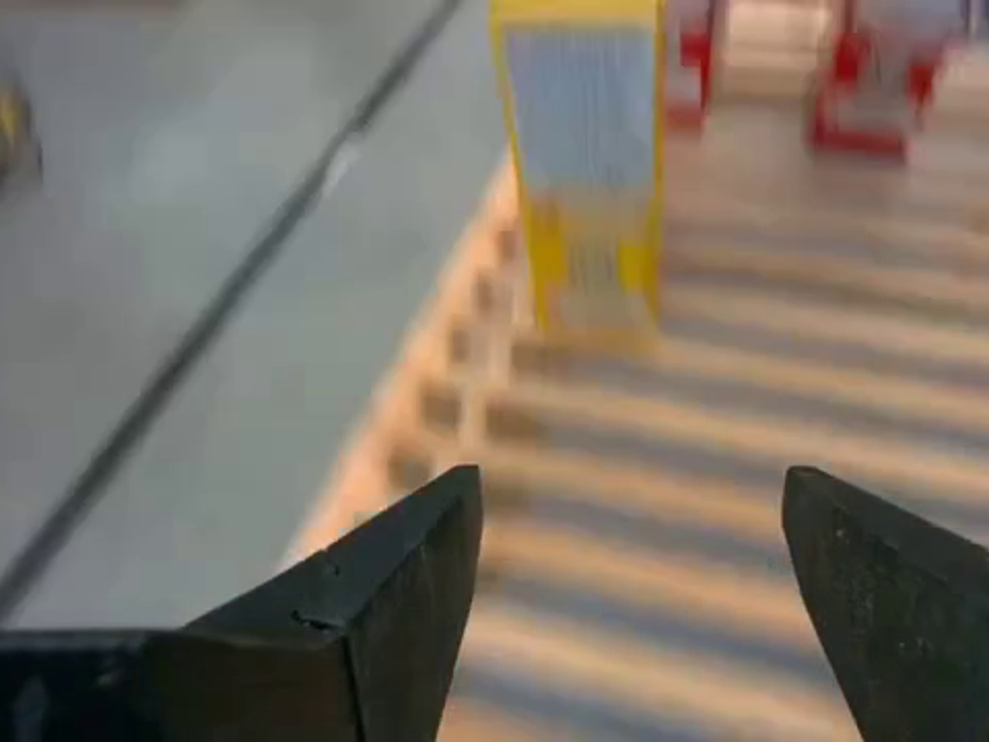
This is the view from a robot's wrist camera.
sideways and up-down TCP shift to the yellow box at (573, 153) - left by 1.1 centimetres, then up by 5.1 centimetres
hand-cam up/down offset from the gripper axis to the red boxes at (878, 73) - up by 7.9 centimetres
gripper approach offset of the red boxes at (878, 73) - 18.9 centimetres
